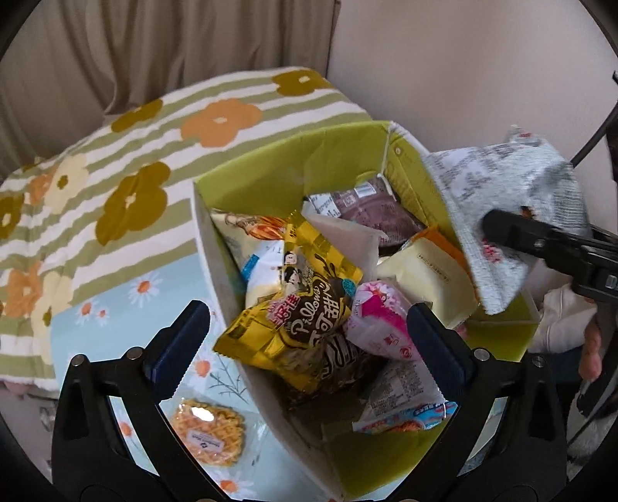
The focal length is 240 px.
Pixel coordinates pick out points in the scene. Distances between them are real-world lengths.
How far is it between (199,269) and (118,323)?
154 millimetres

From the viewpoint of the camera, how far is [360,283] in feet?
0.722

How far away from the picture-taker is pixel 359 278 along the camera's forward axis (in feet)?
0.690

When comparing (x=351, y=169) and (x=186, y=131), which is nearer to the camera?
(x=351, y=169)

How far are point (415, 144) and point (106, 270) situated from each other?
680 millimetres

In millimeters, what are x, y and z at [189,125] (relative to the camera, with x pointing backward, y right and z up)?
(-701, -422, 394)

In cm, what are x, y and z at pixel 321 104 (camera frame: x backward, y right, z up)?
(-78.0, 4.3, 48.7)

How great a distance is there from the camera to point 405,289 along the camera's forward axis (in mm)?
201

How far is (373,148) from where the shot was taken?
0.946 ft

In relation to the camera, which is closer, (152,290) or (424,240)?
(424,240)

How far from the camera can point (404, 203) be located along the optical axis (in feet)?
0.992

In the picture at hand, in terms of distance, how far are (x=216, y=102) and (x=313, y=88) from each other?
393 millimetres

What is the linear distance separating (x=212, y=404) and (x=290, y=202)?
0.872 ft

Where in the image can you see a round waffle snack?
(211, 433)

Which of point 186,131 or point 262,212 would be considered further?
point 186,131

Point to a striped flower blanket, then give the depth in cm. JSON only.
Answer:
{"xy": [116, 174], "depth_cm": 59.2}

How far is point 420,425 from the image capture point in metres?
0.115

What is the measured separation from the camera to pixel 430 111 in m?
0.687

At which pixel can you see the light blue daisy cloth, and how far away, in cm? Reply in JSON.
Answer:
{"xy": [116, 305], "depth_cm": 25.2}

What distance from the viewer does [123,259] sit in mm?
454

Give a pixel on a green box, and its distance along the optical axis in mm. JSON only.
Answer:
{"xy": [336, 151], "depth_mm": 276}
